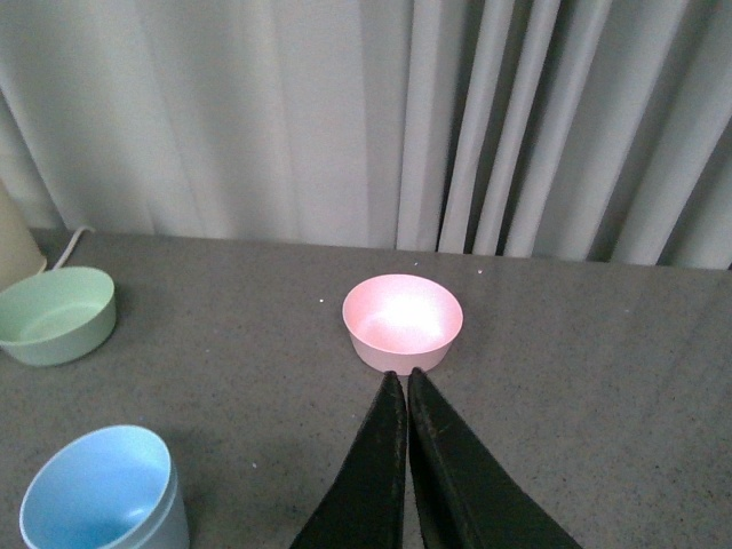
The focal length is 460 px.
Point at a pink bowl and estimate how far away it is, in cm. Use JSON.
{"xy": [403, 319], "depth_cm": 50.3}
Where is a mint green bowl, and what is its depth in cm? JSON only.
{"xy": [57, 313], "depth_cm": 50.6}
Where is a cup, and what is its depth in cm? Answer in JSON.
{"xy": [108, 492], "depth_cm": 29.5}
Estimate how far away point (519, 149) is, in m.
0.529
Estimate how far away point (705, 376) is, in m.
0.449
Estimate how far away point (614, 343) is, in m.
0.485
